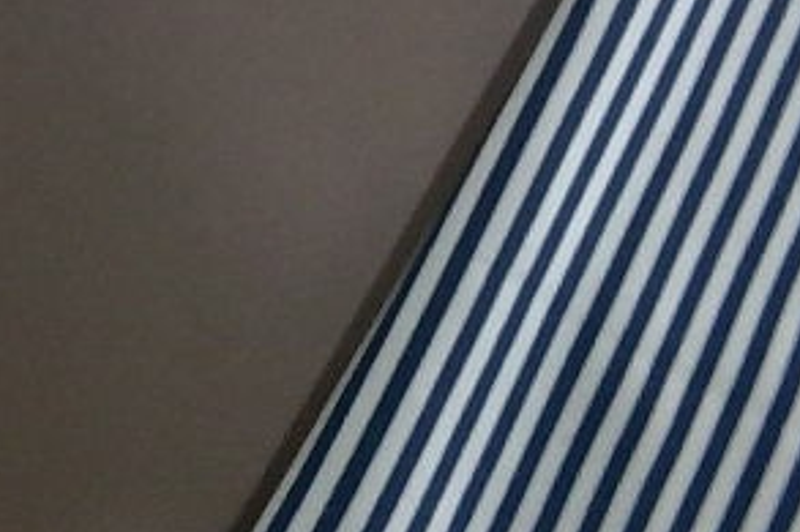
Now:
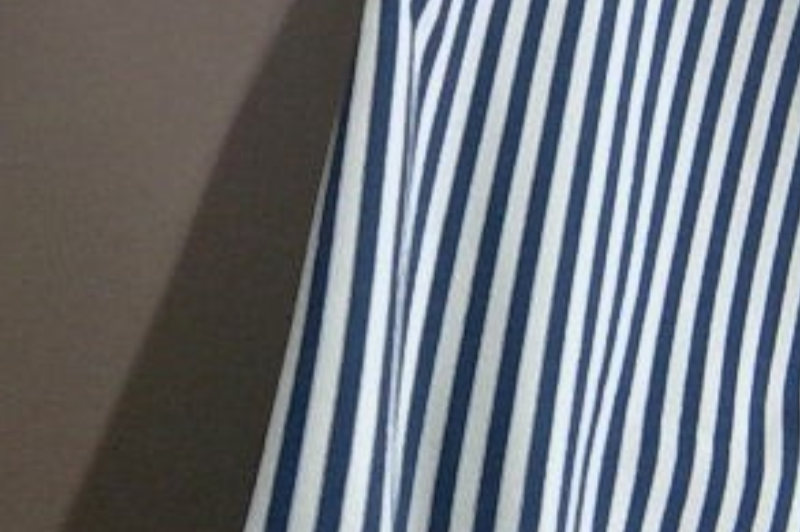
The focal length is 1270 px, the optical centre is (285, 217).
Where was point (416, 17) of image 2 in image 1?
moved
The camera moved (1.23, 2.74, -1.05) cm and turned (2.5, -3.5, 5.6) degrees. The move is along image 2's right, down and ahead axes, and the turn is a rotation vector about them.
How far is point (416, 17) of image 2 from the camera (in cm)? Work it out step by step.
Match in image 1: it moved, so can't triangulate
Depth ≈ 22.6 cm
